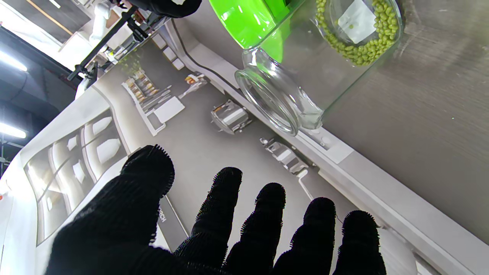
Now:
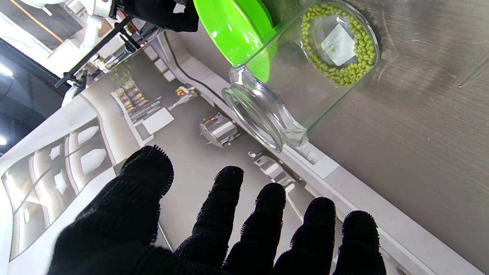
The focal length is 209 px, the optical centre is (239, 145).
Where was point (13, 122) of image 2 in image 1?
[30, 115]
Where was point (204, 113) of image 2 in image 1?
[214, 100]
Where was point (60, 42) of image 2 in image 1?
[70, 34]
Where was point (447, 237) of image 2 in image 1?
[467, 221]
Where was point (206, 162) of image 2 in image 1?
[218, 149]
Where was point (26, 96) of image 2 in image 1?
[41, 90]
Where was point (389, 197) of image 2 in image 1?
[406, 181]
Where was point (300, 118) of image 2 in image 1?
[316, 99]
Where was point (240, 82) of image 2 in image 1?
[253, 63]
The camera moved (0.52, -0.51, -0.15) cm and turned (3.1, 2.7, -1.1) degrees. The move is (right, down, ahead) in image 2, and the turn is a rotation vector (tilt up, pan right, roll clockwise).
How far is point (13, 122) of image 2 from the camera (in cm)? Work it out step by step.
In image 1: (30, 115)
Lens distortion: small
With the camera's turn undone = (30, 115) rotated by (-3.1, -2.7, 1.1) degrees = (11, 121)
Parallax in x = 11 - 13 = -2 px, too small to triangulate
Depth: about 329.9 cm
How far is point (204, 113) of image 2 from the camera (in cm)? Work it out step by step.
In image 1: (214, 100)
Lens distortion: small
With the camera's turn undone = (214, 100) rotated by (-3.1, -2.7, 1.1) degrees = (205, 111)
Parallax in y = 111 - 113 = -2 px, too small to triangulate
Depth: about 73.3 cm
